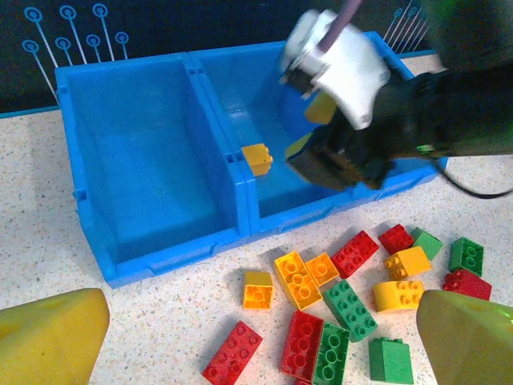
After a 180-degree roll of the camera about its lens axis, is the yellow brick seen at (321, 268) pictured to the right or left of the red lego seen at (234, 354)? Left.
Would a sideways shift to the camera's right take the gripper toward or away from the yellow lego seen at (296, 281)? Toward.
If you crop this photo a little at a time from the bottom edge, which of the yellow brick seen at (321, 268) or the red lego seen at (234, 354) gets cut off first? The red lego.
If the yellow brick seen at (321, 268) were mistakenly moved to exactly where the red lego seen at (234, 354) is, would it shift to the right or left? Left.
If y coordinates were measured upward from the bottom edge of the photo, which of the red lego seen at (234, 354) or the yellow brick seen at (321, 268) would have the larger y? The yellow brick.
